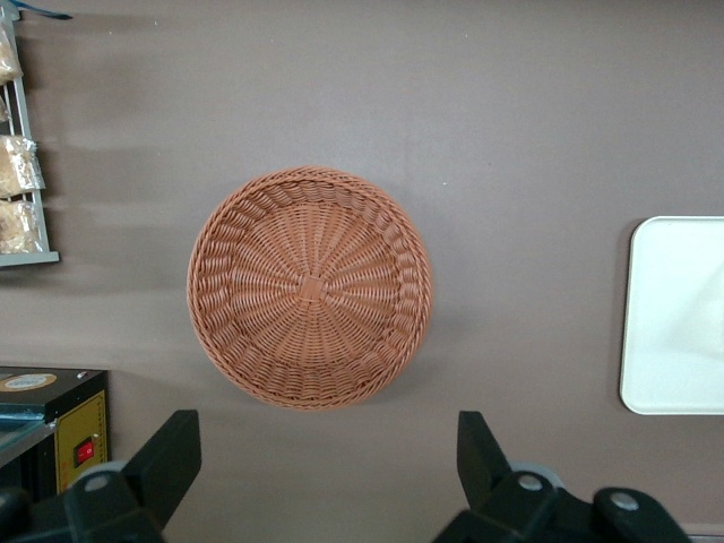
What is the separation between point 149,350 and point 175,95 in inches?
13.11

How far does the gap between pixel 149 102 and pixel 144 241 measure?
0.578 feet

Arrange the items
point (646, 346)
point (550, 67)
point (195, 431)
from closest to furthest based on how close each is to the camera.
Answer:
point (195, 431) → point (550, 67) → point (646, 346)

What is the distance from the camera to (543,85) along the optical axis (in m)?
0.548

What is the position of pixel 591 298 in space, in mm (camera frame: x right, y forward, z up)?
(299, 578, -27)

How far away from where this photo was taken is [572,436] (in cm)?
59.9

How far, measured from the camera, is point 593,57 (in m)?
0.544

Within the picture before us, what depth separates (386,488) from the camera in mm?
609

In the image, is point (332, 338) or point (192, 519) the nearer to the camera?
point (332, 338)

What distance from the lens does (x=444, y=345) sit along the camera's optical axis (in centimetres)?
58.5

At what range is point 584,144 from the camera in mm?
556

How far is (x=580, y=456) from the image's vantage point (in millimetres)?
603

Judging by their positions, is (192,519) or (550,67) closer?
(550,67)

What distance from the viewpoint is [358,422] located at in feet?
1.961

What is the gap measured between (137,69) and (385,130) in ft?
1.050

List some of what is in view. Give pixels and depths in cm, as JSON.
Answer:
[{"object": "counter", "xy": [509, 136], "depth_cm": 55.5}, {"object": "tray", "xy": [678, 316], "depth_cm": 57.7}]

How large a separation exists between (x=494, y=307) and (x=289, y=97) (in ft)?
1.239

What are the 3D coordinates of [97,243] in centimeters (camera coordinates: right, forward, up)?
(-35.0, 57.1, 4.4)
